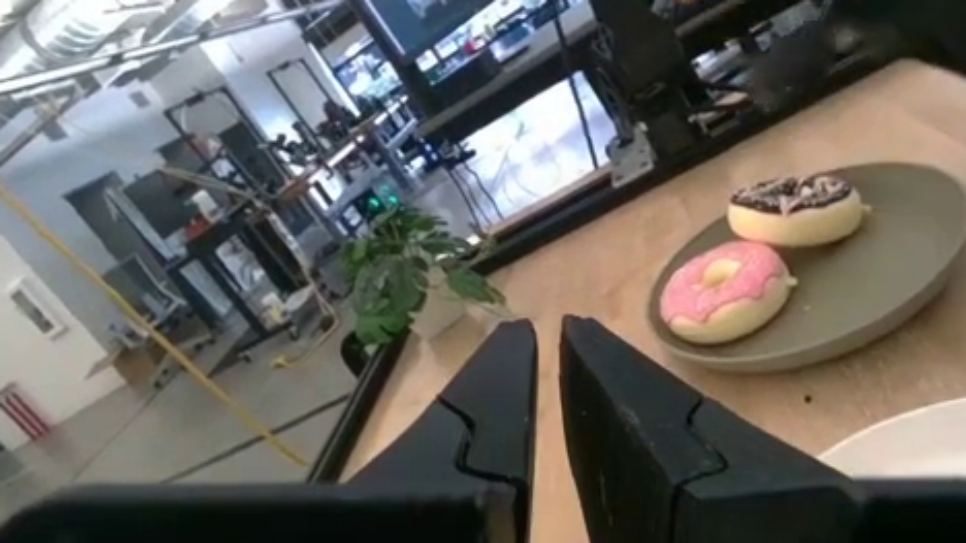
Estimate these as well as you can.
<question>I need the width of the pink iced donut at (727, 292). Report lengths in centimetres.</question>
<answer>Roughly 7.9 cm.</answer>
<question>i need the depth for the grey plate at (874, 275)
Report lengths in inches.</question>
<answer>15.1 in or so.</answer>
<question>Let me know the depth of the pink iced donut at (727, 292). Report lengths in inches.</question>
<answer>Around 16.1 in.</answer>
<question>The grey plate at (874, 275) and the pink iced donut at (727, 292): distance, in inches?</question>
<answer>They're about 3.2 in apart.</answer>
